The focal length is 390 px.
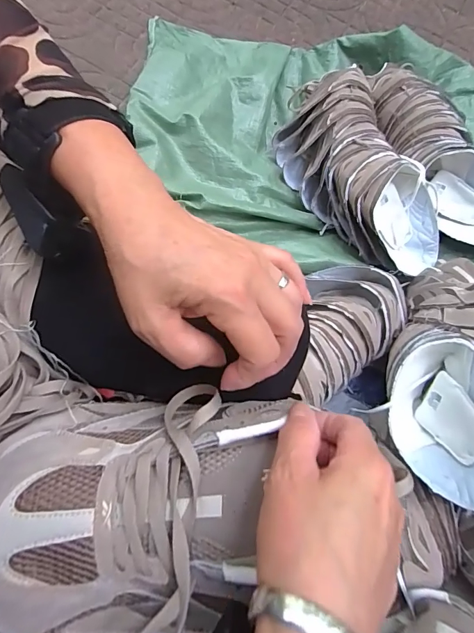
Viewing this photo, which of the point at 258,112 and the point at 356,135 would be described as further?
the point at 258,112

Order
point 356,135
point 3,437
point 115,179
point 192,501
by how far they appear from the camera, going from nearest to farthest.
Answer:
point 115,179 → point 192,501 → point 3,437 → point 356,135

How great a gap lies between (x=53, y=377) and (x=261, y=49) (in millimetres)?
909

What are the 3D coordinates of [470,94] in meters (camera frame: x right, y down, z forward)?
(0.565, -0.535, 0.793)

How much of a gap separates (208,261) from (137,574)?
18.0 centimetres

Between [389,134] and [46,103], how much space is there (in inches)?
28.26

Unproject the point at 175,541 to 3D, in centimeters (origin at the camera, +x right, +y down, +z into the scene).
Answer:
(-3.1, 11.8, 24.8)

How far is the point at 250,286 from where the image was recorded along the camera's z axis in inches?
8.36

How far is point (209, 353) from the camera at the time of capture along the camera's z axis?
23.9 cm

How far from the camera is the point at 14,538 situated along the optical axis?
251mm

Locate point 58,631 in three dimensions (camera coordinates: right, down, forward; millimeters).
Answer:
(-96, 168, 268)

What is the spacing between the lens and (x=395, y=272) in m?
0.712

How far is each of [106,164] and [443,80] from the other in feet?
3.181

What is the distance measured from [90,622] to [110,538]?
0.052 metres

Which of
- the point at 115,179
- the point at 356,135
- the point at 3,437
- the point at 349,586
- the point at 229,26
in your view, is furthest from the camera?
the point at 229,26

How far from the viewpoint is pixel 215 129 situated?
0.770 meters

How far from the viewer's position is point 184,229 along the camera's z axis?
8.48 inches

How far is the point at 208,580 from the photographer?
0.821 ft

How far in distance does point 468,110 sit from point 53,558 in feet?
3.450

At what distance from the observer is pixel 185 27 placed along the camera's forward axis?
2.862ft

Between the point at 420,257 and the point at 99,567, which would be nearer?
the point at 99,567

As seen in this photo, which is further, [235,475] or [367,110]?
[367,110]

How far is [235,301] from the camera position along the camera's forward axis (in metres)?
0.203
